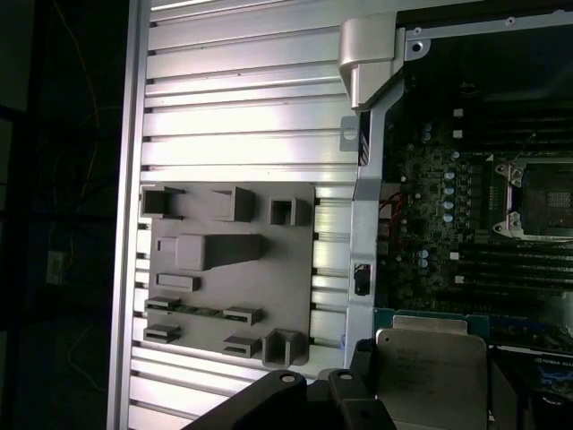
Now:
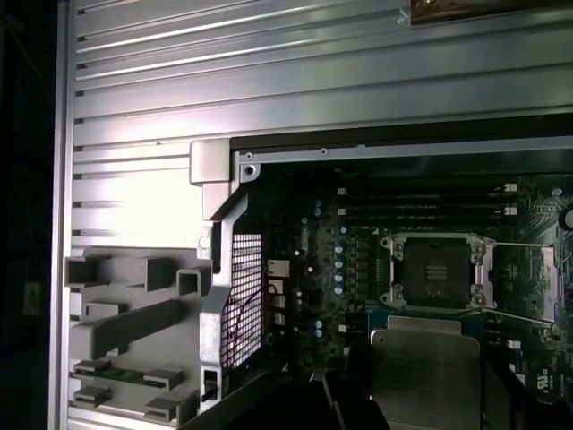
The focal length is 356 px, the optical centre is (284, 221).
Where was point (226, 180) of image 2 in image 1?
[389, 58]
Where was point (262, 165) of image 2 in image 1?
[432, 40]
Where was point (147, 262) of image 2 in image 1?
[234, 189]
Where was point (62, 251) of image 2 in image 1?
[130, 186]
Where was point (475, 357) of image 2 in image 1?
on the gripper
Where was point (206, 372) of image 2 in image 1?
[356, 265]
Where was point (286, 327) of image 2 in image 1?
[388, 257]
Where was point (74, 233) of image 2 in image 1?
[143, 168]
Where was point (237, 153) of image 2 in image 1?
[403, 29]
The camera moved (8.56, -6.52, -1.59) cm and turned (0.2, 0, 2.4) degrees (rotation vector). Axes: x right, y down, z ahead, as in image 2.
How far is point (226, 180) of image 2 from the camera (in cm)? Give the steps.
Match in image 1: (389, 58)
Lens distortion: small
Without the rotation = (389, 58) rotated by (-0.2, 0, -2.4) degrees = (382, 55)
Parallax in x = 382 - 226 = 156 px
Pixels from centre = 382 - 284 = 98 px
Depth = (focal length * move right - pixels from centre * move ahead) / parallax = (356 * 8.56 - 98 * (-1.59)) / 156 = (3047.36 - (-155.82)) / 156 = 3203.18 / 156 = 20.5 cm
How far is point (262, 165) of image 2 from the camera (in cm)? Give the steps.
Match in image 1: (432, 40)
Lens distortion: small
Without the rotation = (432, 40) rotated by (-0.2, 0, -2.4) degrees = (424, 36)
Parallax in x = 424 - 262 = 162 px
Pixels from centre = 424 - 284 = 140 px
Depth = (focal length * move right - pixels from centre * move ahead) / parallax = (356 * 8.56 - 140 * (-1.59)) / 162 = (3047.36 - (-222.6)) / 162 = 3269.96 / 162 = 20.2 cm
